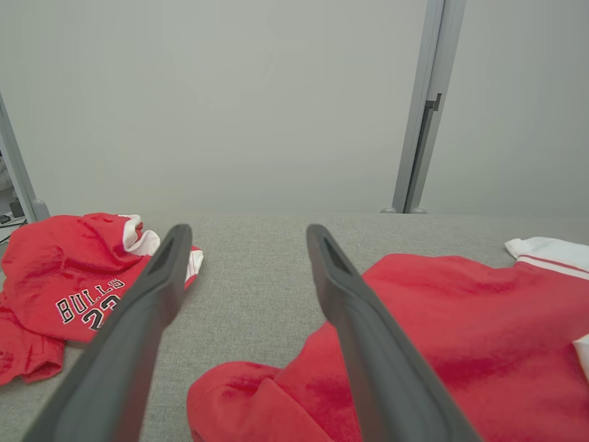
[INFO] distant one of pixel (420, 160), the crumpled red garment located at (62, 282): Pixel (420, 160)
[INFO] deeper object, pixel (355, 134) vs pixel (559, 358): Pixel (355, 134)
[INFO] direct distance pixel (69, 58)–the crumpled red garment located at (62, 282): 624 millimetres
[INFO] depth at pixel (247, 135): 685 millimetres
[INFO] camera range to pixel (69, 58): 600 millimetres
